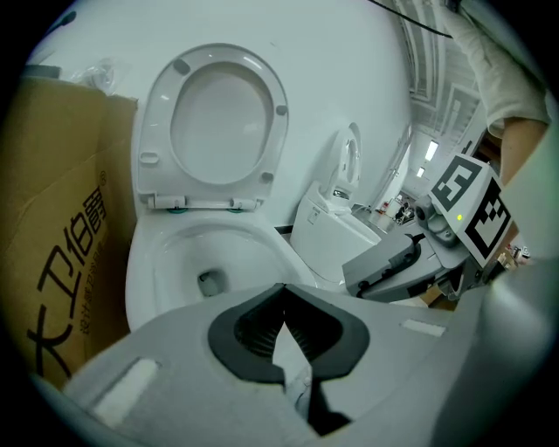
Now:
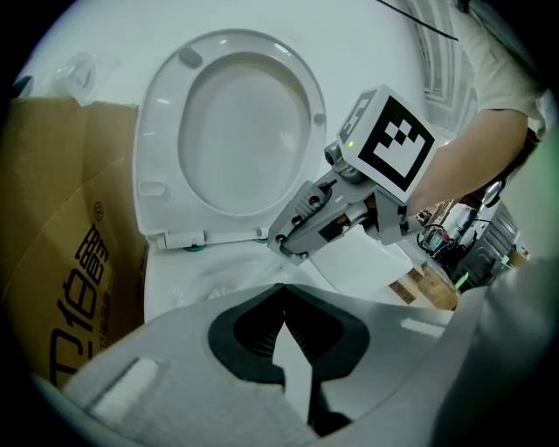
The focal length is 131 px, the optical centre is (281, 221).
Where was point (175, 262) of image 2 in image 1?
[160, 220]
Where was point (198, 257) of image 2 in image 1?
[180, 220]
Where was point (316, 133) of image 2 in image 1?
[278, 120]
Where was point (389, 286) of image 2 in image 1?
hidden
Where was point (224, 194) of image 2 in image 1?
[202, 167]
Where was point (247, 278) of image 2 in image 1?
[222, 244]
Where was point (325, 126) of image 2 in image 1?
[287, 116]
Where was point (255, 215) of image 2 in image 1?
[226, 184]
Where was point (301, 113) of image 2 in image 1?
[267, 106]
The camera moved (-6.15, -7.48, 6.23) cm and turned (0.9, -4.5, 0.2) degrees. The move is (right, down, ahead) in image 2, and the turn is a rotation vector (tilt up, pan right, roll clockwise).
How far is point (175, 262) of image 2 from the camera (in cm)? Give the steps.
Same point in image 1: (160, 220)
Lens distortion: too large to triangulate
Depth by eye ≈ 20.2 cm
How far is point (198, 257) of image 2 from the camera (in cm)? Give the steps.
Same point in image 1: (180, 220)
Lens distortion: too large to triangulate
Depth by eye ≈ 23.5 cm
